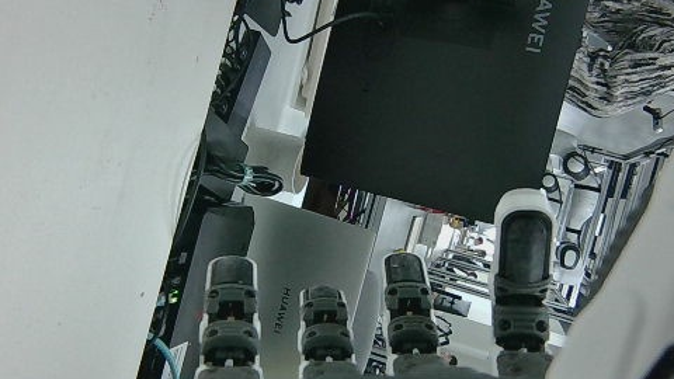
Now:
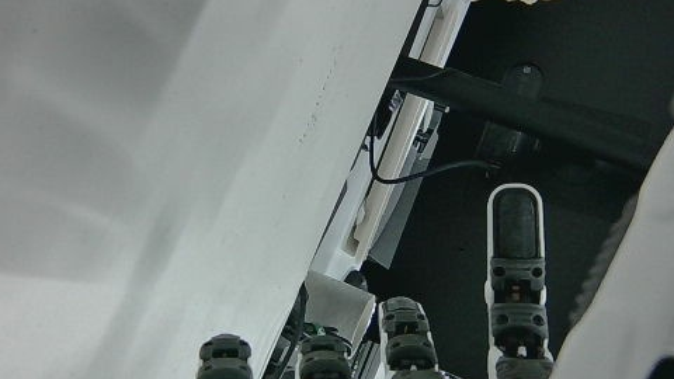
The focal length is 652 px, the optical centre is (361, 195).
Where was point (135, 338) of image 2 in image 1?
out of view
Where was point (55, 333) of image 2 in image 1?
out of view
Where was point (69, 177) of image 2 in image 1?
out of view
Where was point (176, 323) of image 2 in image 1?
out of view
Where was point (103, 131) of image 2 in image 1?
out of view
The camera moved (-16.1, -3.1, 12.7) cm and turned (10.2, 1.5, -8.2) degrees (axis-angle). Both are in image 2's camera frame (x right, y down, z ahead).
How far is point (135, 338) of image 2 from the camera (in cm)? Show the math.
In image 1: out of view, so can't triangulate
Estimated depth ≈ 24.6 cm
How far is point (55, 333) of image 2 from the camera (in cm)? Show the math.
In image 1: out of view, so can't triangulate
Estimated depth ≈ 19.7 cm
